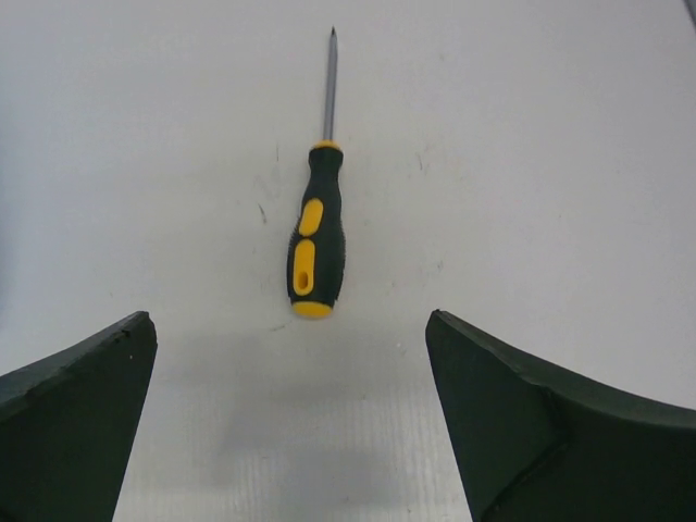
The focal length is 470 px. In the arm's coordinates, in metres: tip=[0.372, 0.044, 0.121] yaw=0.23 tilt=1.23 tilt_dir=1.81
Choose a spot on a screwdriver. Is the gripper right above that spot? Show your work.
Screwdriver: at (317, 241)
Going straight down, the gripper lands at: (304, 365)
Gap right in the picture ≈ 0.008 m
Gap up in the picture ≈ 0.058 m
Picture right, in the arm's axes = (cos(yaw), sin(yaw)) = (cos(0.23), sin(0.23)) = (0.974, 0.228)
Picture up, in the arm's axes = (-sin(yaw), cos(yaw)) = (-0.228, 0.974)
Move = gap right × picture right + gap up × picture up = 0.008 × (0.974, 0.228) + 0.058 × (-0.228, 0.974) = (-0.005, 0.058) m
New position = tip + move = (0.372, 0.044) + (-0.005, 0.058) = (0.367, 0.102) m
Length of the move = √((-0.005)² + 0.058²) = 0.058 m
Lined up (within 0.02 m)? 0.058 ≥ 0.02, so no
